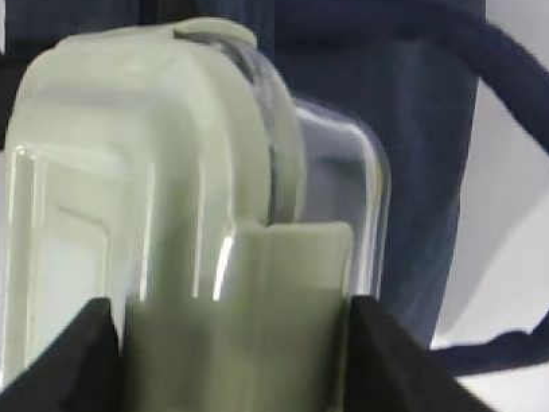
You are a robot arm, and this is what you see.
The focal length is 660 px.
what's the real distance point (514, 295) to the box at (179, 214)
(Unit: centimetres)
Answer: 28.5 centimetres
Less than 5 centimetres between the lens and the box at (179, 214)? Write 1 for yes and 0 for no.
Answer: 0
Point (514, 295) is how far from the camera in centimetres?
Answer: 35.0 centimetres
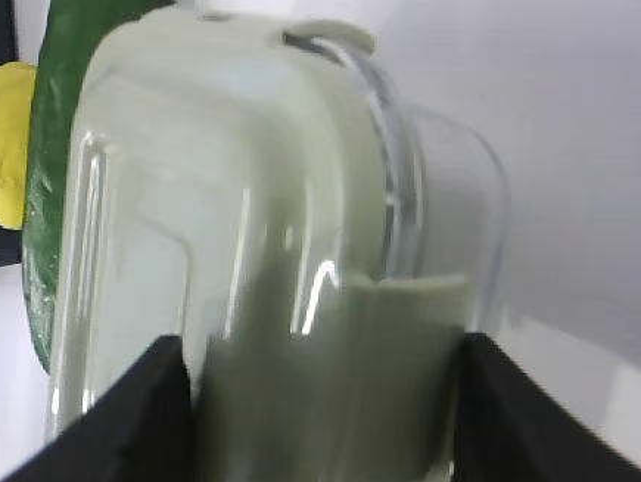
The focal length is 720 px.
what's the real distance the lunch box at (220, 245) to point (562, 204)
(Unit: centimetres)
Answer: 6.8 centimetres
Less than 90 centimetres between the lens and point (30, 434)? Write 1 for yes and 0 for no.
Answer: 1
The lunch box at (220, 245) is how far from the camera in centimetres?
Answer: 11.0 centimetres
